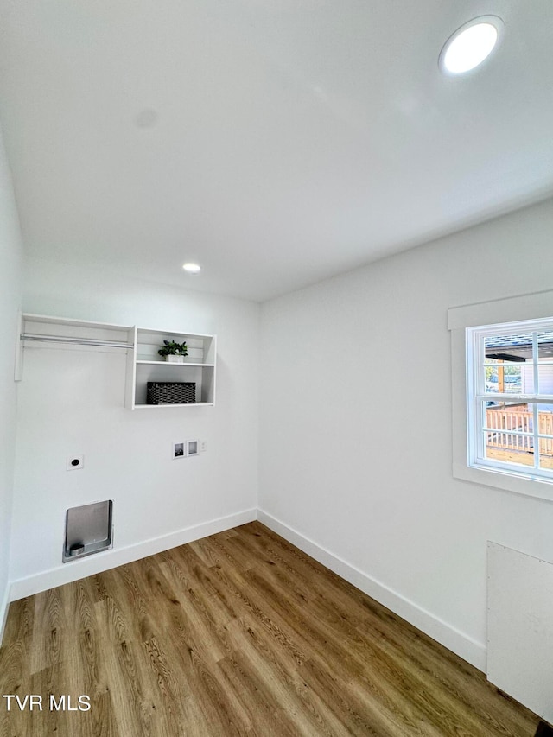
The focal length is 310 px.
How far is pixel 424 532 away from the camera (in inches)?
77.7

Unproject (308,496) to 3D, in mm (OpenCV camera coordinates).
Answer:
(303, 1197, 2879)

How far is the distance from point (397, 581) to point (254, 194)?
2571 millimetres

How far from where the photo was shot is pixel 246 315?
349 centimetres

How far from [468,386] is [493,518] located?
73 cm

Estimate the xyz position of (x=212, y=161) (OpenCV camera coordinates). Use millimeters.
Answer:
(-269, -867, 1285)

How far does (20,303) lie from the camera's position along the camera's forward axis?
2.16 m

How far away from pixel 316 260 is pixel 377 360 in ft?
2.89

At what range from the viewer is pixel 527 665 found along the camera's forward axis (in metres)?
1.52

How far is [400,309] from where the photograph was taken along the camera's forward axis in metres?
2.16

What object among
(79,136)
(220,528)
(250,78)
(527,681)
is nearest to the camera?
(250,78)

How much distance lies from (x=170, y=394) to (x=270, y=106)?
223 cm

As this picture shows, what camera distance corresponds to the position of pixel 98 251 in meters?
2.23

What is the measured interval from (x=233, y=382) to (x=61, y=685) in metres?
2.43

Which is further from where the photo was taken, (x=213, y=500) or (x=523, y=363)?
(x=213, y=500)

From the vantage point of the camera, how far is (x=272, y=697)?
1.55m

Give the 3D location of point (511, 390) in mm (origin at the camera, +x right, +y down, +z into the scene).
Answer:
(1307, 125, 1713)

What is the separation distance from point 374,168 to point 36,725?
2.94 meters

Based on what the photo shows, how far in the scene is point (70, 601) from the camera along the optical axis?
2201 mm

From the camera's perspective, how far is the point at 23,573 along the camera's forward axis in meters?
2.26

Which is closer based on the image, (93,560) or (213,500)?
(93,560)

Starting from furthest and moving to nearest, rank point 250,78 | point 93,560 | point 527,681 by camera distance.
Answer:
point 93,560 > point 527,681 > point 250,78

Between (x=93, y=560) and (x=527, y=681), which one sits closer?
(x=527, y=681)
